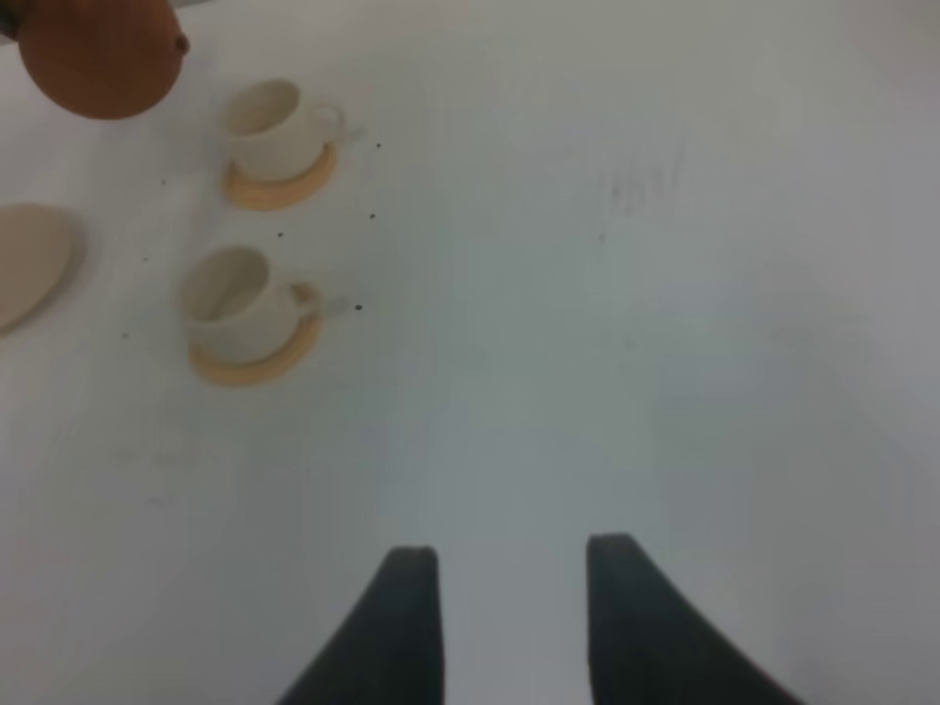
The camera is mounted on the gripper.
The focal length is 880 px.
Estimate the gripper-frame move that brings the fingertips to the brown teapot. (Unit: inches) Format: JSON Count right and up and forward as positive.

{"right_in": -7.5, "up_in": 1.6, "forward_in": 15.3}

